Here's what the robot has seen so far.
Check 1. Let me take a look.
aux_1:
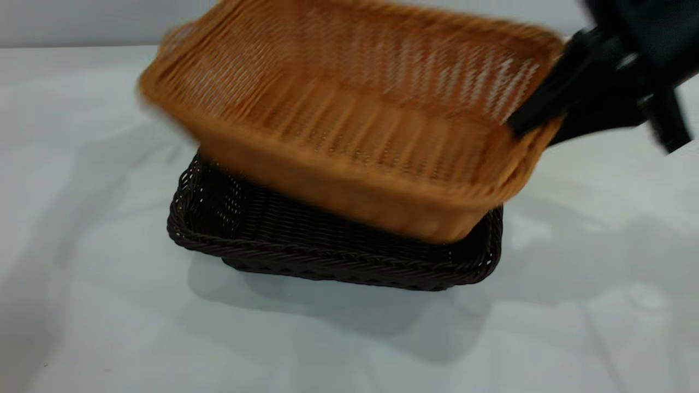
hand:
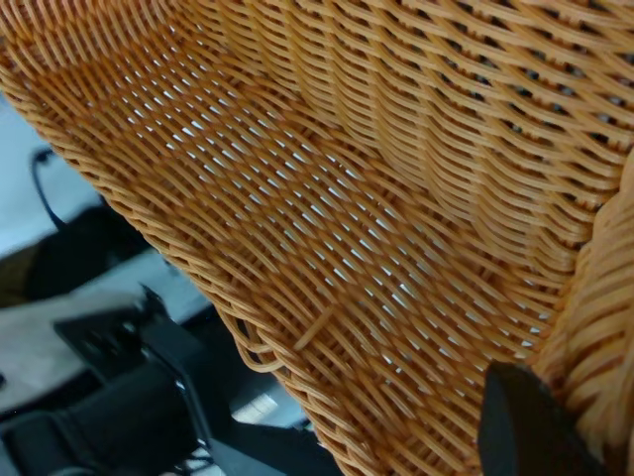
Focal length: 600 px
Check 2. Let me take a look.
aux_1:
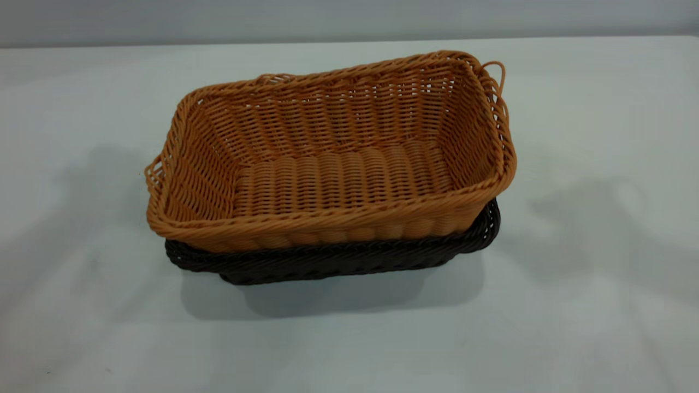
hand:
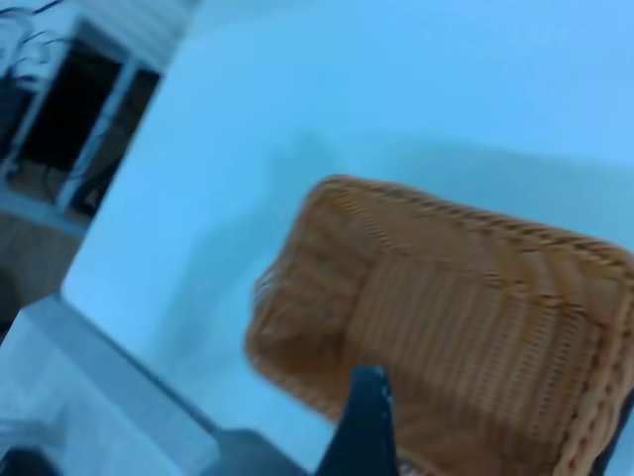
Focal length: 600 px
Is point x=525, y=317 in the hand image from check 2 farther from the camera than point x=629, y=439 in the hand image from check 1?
Yep.
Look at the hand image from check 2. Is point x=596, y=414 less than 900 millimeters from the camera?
Yep.
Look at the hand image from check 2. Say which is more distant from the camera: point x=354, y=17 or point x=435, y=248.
Point x=354, y=17.
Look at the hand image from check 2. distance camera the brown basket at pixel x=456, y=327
564 millimeters.
